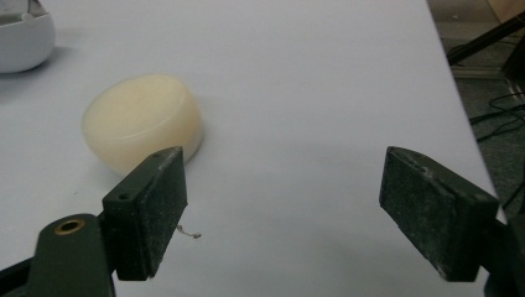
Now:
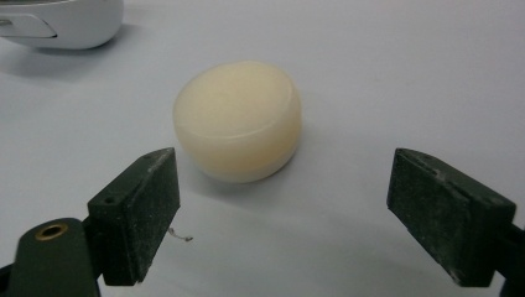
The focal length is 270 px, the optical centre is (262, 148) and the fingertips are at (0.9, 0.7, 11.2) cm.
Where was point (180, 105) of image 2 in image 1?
[88, 115]
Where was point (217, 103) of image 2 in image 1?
[118, 110]
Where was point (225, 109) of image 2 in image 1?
[125, 114]
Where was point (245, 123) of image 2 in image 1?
[139, 124]
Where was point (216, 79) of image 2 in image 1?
[121, 91]
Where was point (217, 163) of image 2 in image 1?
[118, 161]
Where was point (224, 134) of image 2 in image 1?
[121, 135]
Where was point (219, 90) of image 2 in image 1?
[122, 100]
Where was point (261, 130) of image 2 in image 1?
[153, 129]
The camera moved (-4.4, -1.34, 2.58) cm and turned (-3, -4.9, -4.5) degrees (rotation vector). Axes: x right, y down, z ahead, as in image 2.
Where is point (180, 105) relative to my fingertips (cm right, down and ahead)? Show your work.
In image 1: (88, 115)
Lens distortion: small
Without the rotation = (88, 115) rotated by (3, 4.9, 4.5) degrees = (121, 90)
Parallax in x = 121 − 180 = -59 px
Pixels from centre = 121 − 262 = -141 px
Depth = (focal length × move right − pixels from centre × move ahead) ÷ parallax = (270 × (-4.4) − (-141) × 2.58) ÷ (-59) = (-1188 − (-363.78)) ÷ (-59) = -824.22 ÷ (-59) = 14.0 cm
Right of the camera = (x − centre x) × depth ÷ focal length = (180 − 262) × 14.0 ÷ 270 = -4.3 cm
Down from the camera = (y − centre y) × depth ÷ focal length = (105 − 148) × 14.0 ÷ 270 = -2.2 cm
Offset = (right, down, depth) − fingertips = (-4.3, -2.2, 14.0) − (0.9, 0.7, 11.2) = (-5.2, -2.9, 2.8) cm
Between the fingers? no
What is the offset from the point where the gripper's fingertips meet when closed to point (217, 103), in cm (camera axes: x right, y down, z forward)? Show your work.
In image 1: (118, 110)
Lens distortion: small
Without the rotation = (118, 110) rotated by (3, 4.9, 4.5) degrees = (149, 87)
Parallax in x = 149 − 217 = -68 px
Pixels from centre = 149 − 262 = -113 px
Depth = (focal length × move right − pixels from centre × move ahead) ÷ parallax = (270 × (-4.4) − (-113) × 2.58) ÷ (-68) = (-1188 − (-291.54)) ÷ (-68) = -896.46 ÷ (-68) = 13.2 cm
Right of the camera = (x − centre x) × depth ÷ focal length = (217 − 262) × 13.2 ÷ 270 = -2.2 cm
Down from the camera = (y − centre y) × depth ÷ focal length = (103 − 148) × 13.2 ÷ 270 = -2.2 cm
Offset = (right, down, depth) − fingertips = (-2.2, -2.2, 13.2) − (0.9, 0.7, 11.2) = (-3.1, -2.9, 2.0) cm
Between the fingers? no
